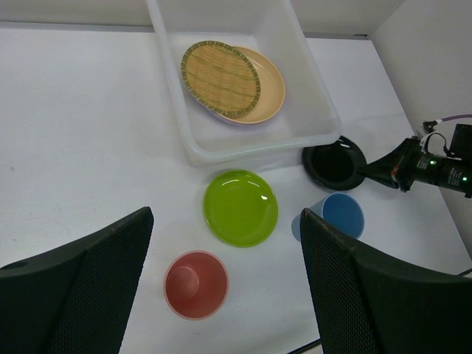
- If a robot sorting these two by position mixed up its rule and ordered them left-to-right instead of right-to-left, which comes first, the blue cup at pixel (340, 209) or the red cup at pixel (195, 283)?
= the red cup
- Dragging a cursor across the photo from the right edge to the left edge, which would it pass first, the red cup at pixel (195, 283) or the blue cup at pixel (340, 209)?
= the blue cup
